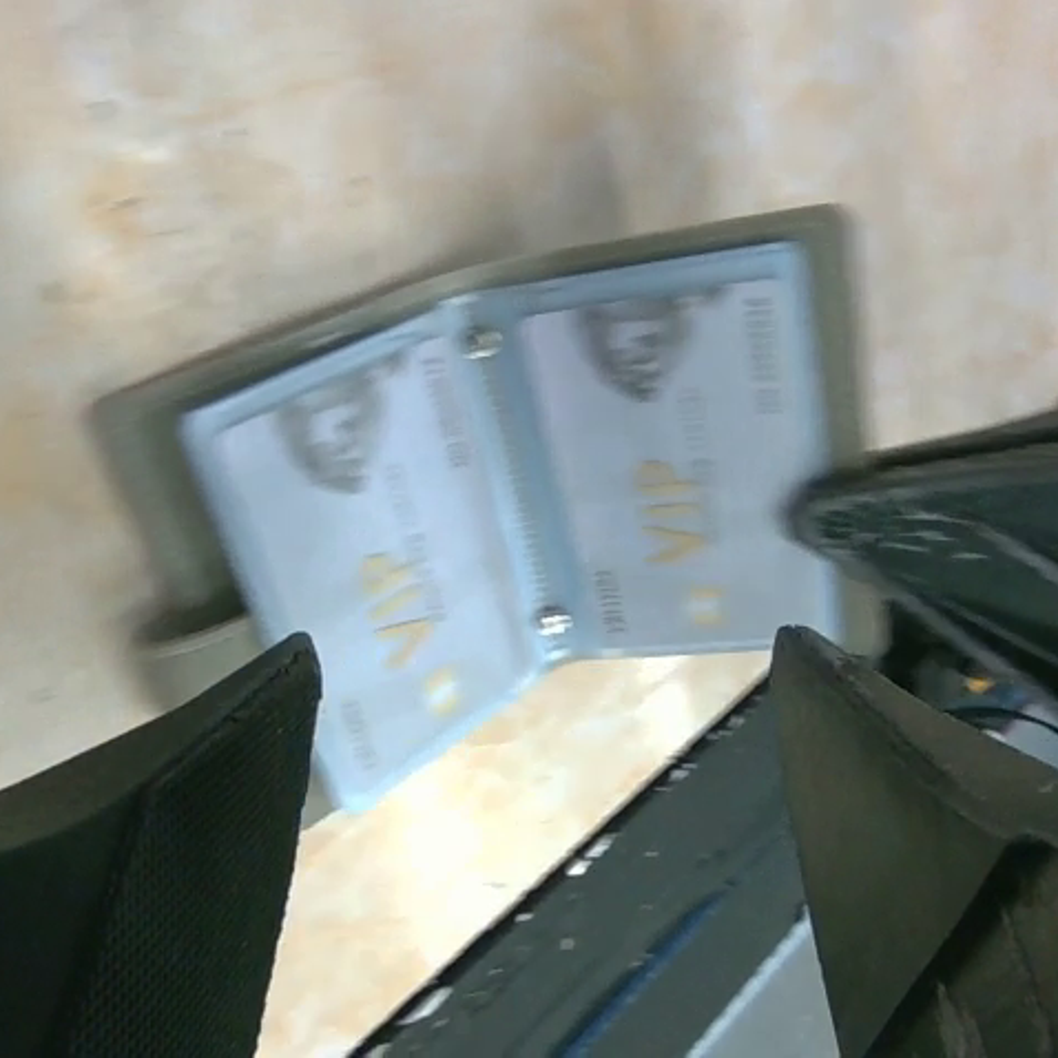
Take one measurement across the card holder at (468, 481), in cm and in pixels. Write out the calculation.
Actual span ≈ 14.6 cm
Edge pixels: (170, 614), (856, 399)
Apparent span = √((856 - 170)² + (614 - 399)²) = 719 px
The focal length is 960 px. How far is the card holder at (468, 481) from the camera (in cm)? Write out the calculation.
Distance from the camera = focal length · actual span / apparent span = 960 · 14.6 / 719 = 19.5 cm
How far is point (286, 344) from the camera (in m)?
0.190
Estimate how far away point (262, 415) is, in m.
0.174
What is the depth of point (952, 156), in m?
0.338
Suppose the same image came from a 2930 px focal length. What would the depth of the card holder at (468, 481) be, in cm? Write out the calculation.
Distance from the camera = focal length · actual span / apparent span = 2930 · 14.6 / 719 = 59.5 cm
